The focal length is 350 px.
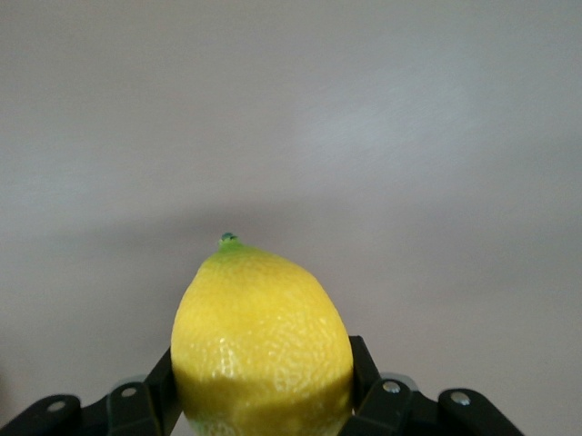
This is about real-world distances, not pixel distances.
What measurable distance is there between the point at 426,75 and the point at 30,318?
0.393 m

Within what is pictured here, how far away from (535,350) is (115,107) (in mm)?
407

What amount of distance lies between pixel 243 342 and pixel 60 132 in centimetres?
27.3

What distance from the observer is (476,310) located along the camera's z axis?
29.7 centimetres

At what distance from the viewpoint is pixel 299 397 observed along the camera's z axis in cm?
10.6

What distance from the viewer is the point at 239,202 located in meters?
0.288

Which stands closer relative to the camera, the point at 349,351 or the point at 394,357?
the point at 349,351

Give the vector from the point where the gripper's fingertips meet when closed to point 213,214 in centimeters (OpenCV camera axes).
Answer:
(-5.5, -6.4, 12.7)

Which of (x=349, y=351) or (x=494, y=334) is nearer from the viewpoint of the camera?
(x=349, y=351)

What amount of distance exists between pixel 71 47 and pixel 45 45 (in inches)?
0.80

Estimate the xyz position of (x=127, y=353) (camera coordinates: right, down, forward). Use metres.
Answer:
(-0.147, 0.119, 0.309)

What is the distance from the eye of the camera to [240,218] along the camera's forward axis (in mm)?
290

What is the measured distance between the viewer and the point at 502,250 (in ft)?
0.950

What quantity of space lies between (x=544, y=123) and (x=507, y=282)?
0.131 m

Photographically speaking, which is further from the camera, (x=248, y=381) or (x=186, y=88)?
(x=186, y=88)

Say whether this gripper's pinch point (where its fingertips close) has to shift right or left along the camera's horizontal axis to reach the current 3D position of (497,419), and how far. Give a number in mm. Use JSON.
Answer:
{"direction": "right", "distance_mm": 66}

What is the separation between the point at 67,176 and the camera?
0.290 m

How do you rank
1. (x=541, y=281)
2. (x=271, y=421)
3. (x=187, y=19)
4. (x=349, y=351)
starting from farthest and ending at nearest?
(x=541, y=281) > (x=187, y=19) > (x=349, y=351) > (x=271, y=421)

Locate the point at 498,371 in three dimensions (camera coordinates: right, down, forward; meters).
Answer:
(0.179, 0.133, 0.304)

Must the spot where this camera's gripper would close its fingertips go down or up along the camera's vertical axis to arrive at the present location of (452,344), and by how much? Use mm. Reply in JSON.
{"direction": "down", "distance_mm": 48}

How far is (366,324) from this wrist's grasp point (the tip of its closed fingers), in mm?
158

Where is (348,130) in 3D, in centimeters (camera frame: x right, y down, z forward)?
(4.4, -7.1, 28.0)

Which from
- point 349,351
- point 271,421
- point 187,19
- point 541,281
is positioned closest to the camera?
point 271,421

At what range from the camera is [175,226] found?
293 millimetres

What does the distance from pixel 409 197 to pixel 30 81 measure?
0.320 meters

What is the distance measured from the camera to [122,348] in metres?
0.309

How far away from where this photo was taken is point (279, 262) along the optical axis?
136 millimetres
